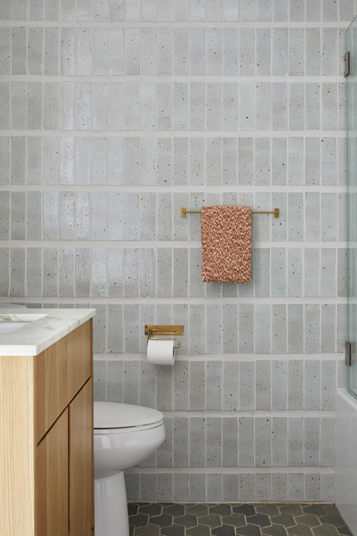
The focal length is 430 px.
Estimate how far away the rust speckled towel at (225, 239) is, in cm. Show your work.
Edge pixels: (226, 205), (226, 282)
Actual size ~ 34.0 cm
Apparent size = 282 - 205 = 77 px
Distance = focal length * actual size / apparent size = 430 * 34.0 / 77 = 189.9 cm
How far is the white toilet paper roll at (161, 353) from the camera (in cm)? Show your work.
Edge pixels: (147, 352), (174, 352)
Actual size ~ 11.9 cm
Apparent size = 174 - 147 = 27 px
Distance = focal length * actual size / apparent size = 430 * 11.9 / 27 = 189.5 cm
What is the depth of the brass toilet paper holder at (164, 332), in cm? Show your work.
Edge pixels: (145, 333), (183, 333)
Actual size ~ 18.0 cm
Apparent size = 183 - 145 = 38 px
Distance = focal length * actual size / apparent size = 430 * 18.0 / 38 = 203.7 cm
